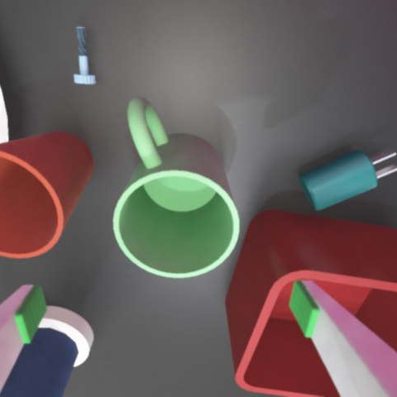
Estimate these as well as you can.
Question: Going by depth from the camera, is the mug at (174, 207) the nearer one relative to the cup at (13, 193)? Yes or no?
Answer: No.

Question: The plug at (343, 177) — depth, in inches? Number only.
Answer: 8.3

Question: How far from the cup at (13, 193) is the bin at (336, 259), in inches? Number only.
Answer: 9.3

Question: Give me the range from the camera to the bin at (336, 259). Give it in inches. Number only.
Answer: 7.7

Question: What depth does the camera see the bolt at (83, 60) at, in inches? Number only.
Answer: 7.2

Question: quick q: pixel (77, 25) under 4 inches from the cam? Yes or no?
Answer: No.

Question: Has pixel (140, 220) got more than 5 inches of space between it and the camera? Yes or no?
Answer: Yes.

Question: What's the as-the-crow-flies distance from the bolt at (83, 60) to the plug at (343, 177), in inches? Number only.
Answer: 8.1

